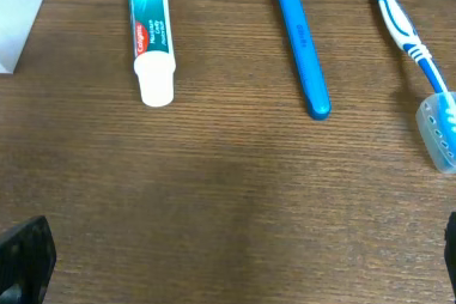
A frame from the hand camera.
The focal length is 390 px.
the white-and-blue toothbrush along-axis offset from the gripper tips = 8.1 centimetres
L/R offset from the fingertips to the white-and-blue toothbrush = right by 9.4 centimetres
